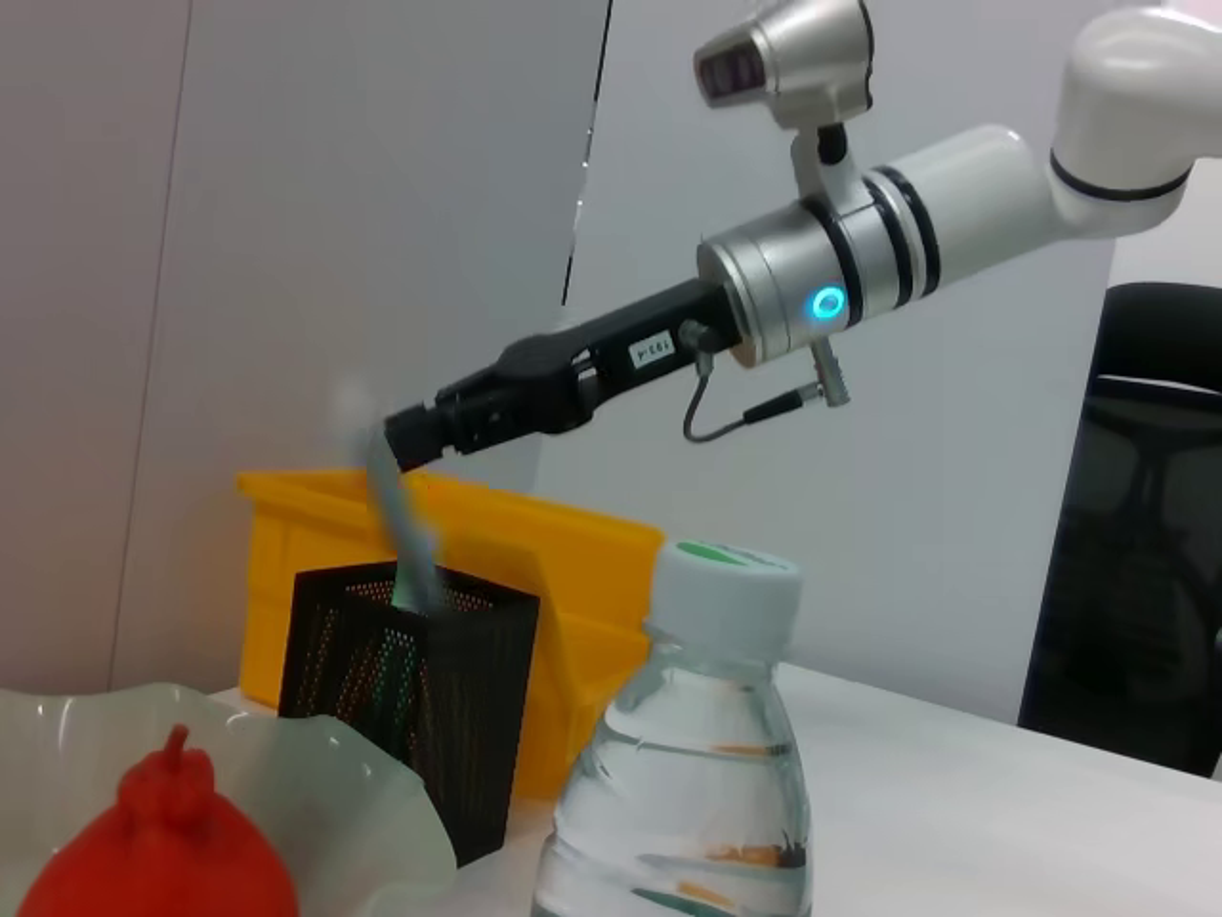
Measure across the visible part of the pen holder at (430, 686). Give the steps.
Real size ≈ 9.7 cm
Edges: (281, 691), (521, 727)
Size in the image = √((521 - 281)² + (727 - 691)²) = 243 px
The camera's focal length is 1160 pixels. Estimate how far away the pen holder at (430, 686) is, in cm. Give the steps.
Depth = focal length · real size / size in the image = 1160 · 9.7 / 243 = 46.3 cm
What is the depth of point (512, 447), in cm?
92.3
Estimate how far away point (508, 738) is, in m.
0.480
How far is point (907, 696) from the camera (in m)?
0.880
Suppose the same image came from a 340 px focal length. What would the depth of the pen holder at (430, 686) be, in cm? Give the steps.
Depth = focal length · real size / size in the image = 340 · 9.7 / 243 = 13.6 cm
